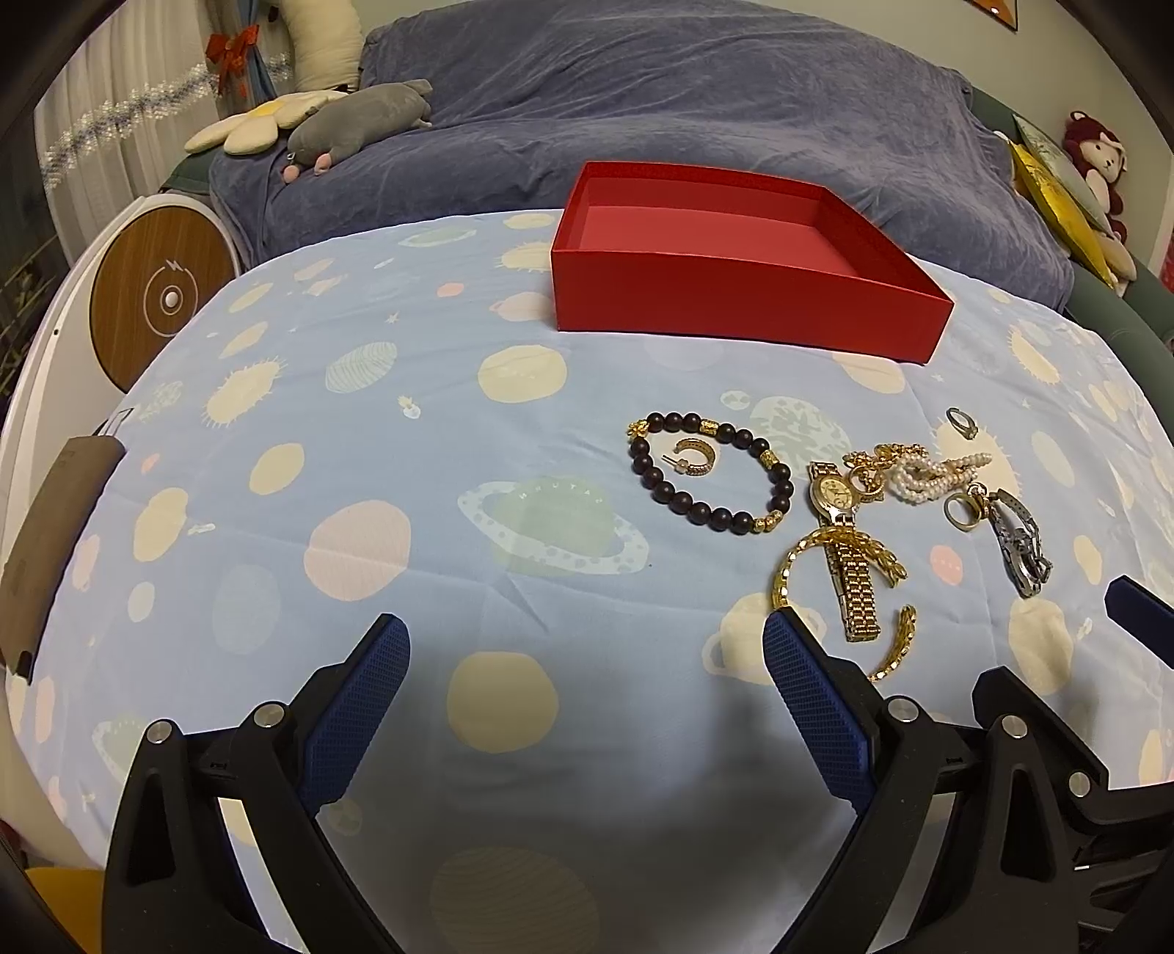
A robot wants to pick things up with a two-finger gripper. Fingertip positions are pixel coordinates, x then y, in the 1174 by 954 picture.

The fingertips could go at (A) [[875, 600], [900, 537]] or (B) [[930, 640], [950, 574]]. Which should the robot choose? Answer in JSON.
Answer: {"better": "A", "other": "misses"}

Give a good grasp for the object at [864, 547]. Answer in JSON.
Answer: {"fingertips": [[860, 583], [879, 523]]}

